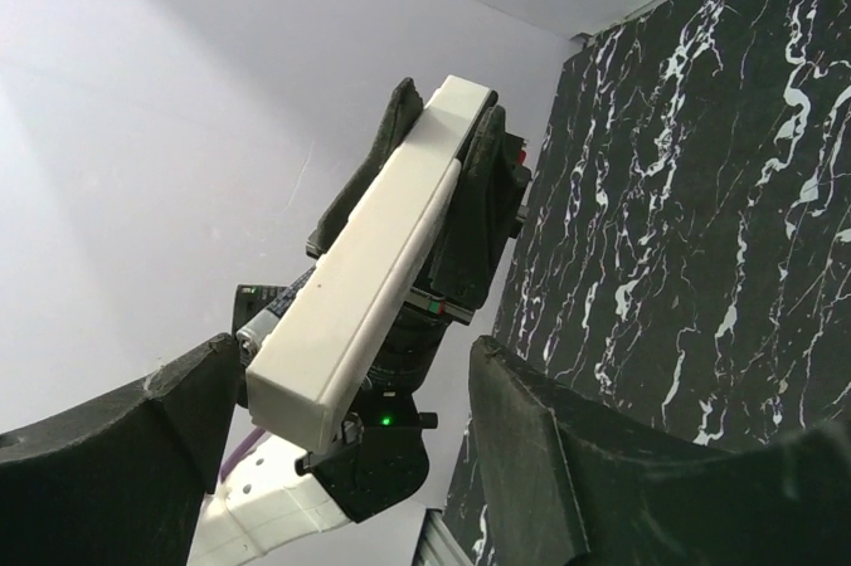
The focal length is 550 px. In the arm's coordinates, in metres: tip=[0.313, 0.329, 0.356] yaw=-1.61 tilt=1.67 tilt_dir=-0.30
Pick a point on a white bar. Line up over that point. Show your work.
White bar: pixel (309, 366)
Spot straight below the gripper: right of the picture
Offset right in the picture ≈ 0.009 m (measured parallel to the ground, though from here the point appears left of the landing spot)
Offset up in the picture ≈ -0.022 m
Picture right, in the arm's axes = (cos(yaw), sin(yaw)) = (cos(-1.61), sin(-1.61)) = (-0.039, -0.999)
Picture up, in the arm's axes = (-sin(yaw), cos(yaw)) = (0.999, -0.039)
Move = offset right × picture right + offset up × picture up = 0.009 × (-0.039, -0.999) + (-0.022) × (0.999, -0.039) = (-0.022, -0.008) m
Goal = tip + move = (0.313, 0.329) + (-0.022, -0.008) = (0.291, 0.321) m
Length of the move = √((-0.022)² + (-0.008)²) = 0.023 m
Lined up before moving (within 0.02 m)? 0.023 ≥ 0.02, so no
